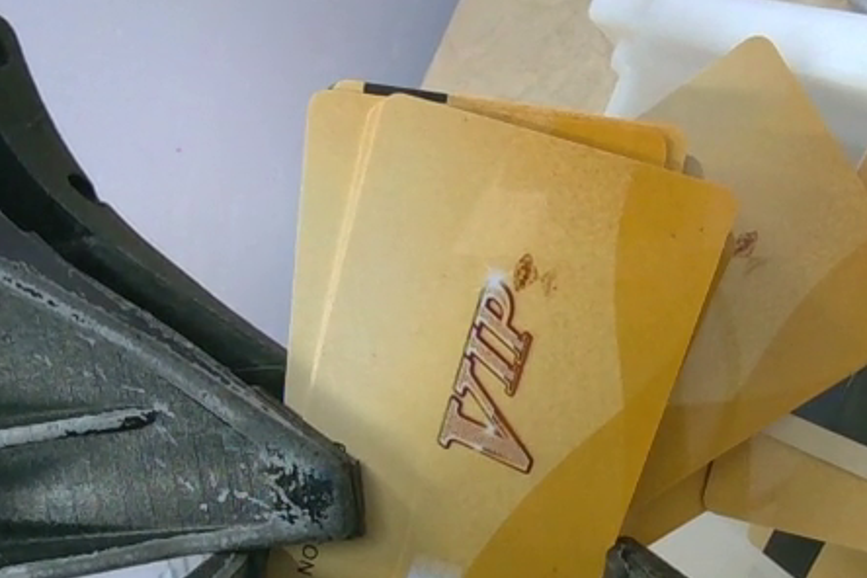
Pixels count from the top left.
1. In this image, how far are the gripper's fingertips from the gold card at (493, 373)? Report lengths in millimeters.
40 mm, roughly.
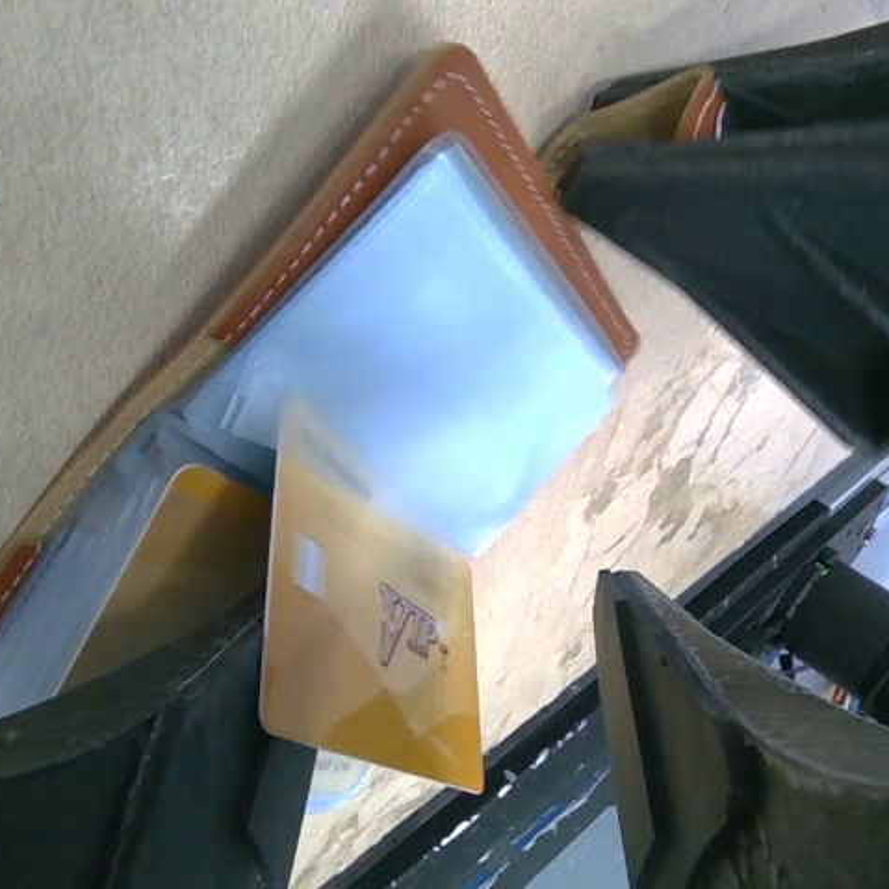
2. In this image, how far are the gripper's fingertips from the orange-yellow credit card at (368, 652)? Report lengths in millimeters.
22 mm, roughly.
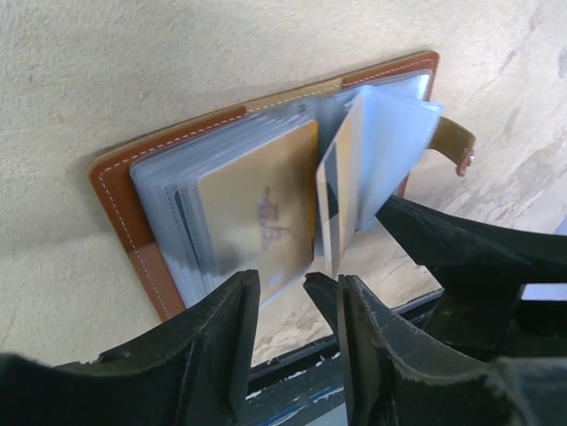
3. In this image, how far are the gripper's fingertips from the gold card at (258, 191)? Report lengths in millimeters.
37 mm, roughly.
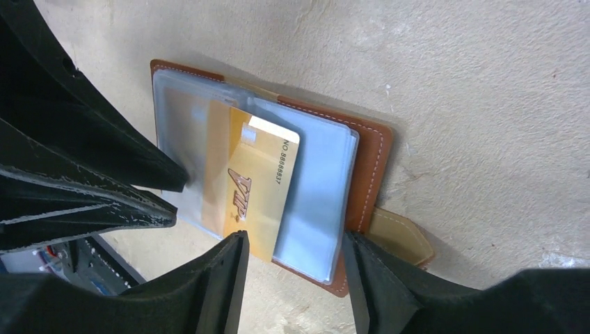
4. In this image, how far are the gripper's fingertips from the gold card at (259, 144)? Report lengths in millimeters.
45 mm, roughly.
